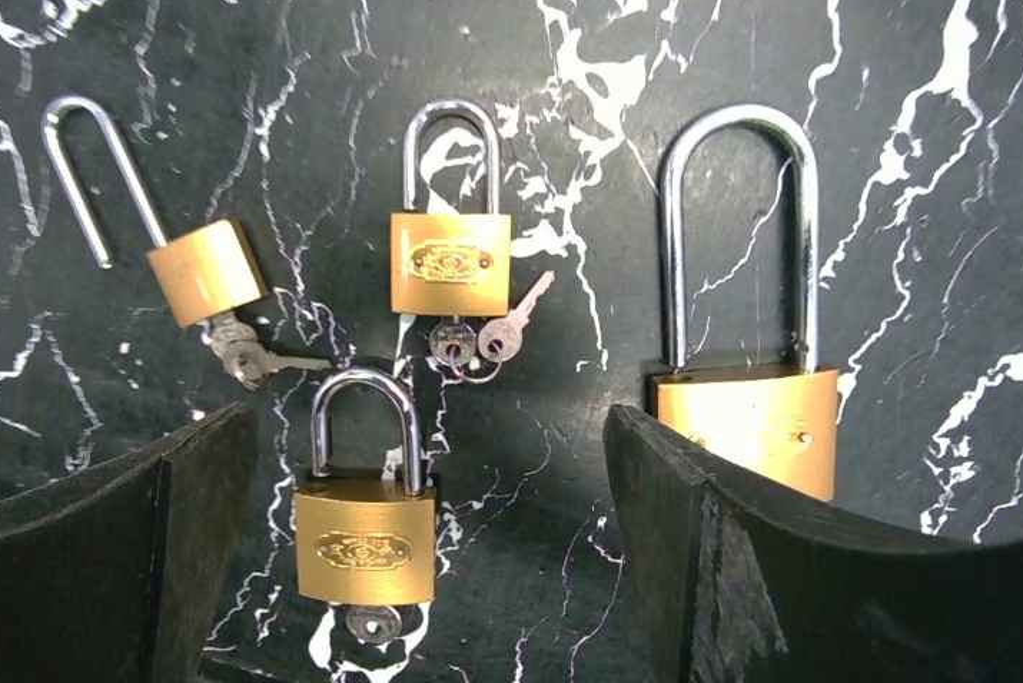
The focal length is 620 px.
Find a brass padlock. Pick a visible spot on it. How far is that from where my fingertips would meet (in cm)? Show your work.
Where the fingertips would meet: at (427, 419), depth ~ 14.9 cm
Brass padlock: at (756, 411), depth ~ 19.1 cm
Forward = object depth - fingertip depth = 19.1 - 14.9 = 4.2 cm
Right of the fingertips ~ 9.9 cm
Down from the fingertips ~ 0.3 cm
Total distance = sqrt(forward**2 + right**2 + down**2) = sqrt(4.2**2 + 9.9**2 + 0.3**2) = 10.8 cm
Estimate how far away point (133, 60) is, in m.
0.19
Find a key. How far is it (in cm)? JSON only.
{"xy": [498, 342], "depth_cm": 20.3}
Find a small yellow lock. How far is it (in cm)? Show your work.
Location: (448, 246)
Edges: (451, 99), (451, 315)
Size in the image = 315 - 99 = 216 px
True size ~ 6.6 cm
Depth = focal length * true size / size in the image = 620 * 6.6 / 216 = 18.9 cm
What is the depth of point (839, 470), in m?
0.21
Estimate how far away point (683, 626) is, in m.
0.10
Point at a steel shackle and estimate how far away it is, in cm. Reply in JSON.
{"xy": [355, 375], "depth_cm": 20.3}
